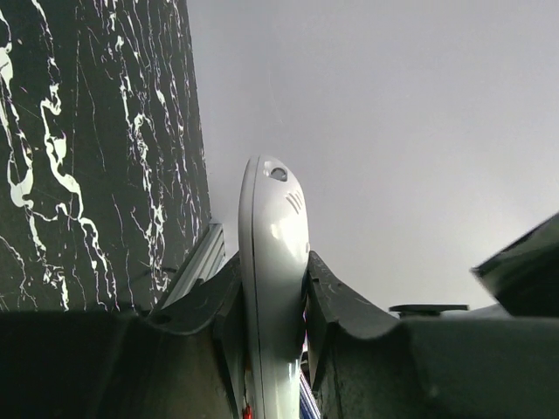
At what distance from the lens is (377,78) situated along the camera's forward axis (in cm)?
64.7

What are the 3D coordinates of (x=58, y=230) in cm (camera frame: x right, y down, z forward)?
(-15.9, 1.2, 24.0)

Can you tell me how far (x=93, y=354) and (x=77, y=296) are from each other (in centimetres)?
27.2

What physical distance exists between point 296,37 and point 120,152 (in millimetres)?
437

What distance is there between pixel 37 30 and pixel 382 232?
677mm

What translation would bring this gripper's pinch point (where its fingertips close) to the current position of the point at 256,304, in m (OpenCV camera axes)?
(-0.005, 0.007, -0.050)

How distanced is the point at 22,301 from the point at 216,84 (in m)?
0.536

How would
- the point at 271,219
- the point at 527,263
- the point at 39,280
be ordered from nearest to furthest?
the point at 271,219 → the point at 527,263 → the point at 39,280

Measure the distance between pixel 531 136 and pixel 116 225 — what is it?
767 millimetres

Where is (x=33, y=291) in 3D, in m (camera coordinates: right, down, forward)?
(-0.159, 0.050, 0.216)

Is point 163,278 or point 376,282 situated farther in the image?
point 376,282

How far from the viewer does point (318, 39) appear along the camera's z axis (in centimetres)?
62.6

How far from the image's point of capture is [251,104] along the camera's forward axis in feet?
2.177

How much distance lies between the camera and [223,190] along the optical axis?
0.724m

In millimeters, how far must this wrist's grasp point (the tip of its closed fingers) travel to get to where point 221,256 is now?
620

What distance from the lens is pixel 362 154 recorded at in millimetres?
697

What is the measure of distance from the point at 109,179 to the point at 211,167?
39.0cm

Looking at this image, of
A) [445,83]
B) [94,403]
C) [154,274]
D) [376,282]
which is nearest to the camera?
[94,403]

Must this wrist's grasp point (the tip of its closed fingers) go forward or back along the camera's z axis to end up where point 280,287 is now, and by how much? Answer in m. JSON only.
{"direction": "back", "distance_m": 0.050}

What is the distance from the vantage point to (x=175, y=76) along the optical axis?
1.633 ft

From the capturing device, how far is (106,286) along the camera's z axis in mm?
301

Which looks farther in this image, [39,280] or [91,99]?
[91,99]

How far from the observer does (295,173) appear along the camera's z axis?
2.334 ft

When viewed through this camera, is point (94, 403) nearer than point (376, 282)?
Yes

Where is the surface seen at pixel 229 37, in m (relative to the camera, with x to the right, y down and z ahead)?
(-0.095, -0.324, 0.623)

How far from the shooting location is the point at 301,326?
11.0 centimetres

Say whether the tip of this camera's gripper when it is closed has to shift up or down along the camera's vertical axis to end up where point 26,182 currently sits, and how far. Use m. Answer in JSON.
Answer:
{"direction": "up", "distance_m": 0.038}
